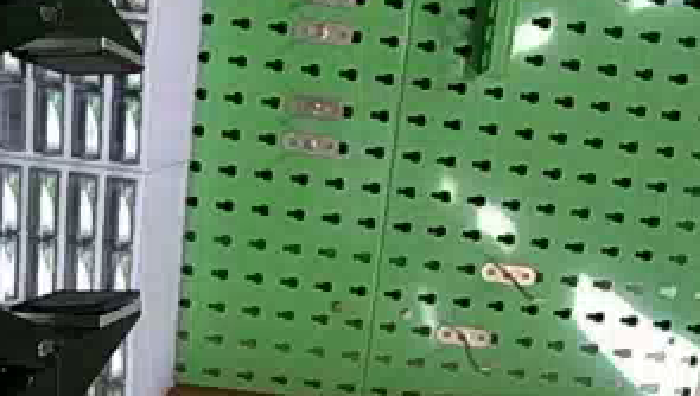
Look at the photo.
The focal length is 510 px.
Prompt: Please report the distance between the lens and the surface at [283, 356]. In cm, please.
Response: 58.1

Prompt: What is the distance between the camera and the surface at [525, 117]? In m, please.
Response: 0.532

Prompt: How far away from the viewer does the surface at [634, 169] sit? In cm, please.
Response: 54.0

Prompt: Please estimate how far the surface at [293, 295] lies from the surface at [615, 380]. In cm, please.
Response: 38.0

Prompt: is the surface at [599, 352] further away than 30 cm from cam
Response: Yes

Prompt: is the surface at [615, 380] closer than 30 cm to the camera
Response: No

